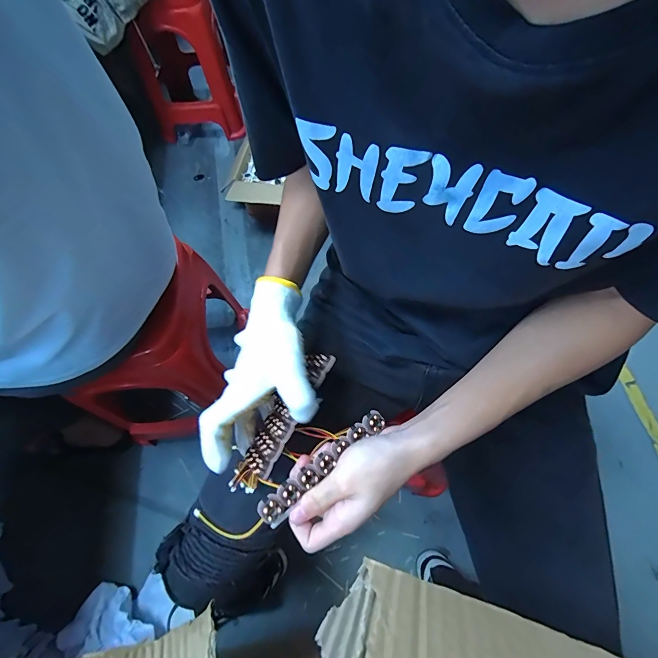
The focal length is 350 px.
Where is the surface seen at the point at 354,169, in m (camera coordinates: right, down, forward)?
(0.019, -0.124, 0.269)

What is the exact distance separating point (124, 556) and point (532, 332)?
3.258 feet

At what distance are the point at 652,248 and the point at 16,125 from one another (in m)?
0.47

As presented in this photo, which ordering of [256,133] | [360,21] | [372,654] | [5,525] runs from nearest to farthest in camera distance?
[372,654] < [360,21] < [256,133] < [5,525]

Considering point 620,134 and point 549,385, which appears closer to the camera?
point 620,134

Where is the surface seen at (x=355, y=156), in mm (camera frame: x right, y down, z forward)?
(19, -128, 258)

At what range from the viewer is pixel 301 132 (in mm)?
258

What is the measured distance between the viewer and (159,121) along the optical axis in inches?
53.36

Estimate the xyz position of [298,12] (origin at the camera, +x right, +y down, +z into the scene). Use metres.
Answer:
(-0.018, -0.182, 0.199)

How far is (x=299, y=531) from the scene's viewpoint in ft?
0.97

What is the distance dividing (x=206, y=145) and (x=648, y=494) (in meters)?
1.83

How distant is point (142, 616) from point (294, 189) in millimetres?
933

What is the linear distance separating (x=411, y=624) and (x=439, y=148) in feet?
0.94

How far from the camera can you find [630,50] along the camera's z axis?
15.3 cm

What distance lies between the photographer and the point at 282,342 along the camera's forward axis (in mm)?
333

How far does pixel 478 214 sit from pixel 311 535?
28.8 centimetres

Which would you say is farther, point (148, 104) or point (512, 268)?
point (148, 104)

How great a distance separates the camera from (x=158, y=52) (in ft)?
4.21

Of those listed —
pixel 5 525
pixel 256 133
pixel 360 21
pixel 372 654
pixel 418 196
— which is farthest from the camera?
pixel 5 525

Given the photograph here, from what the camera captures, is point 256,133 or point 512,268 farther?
point 256,133

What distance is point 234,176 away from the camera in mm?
1136

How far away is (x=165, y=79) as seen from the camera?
1.41 m

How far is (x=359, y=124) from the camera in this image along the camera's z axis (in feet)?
0.79
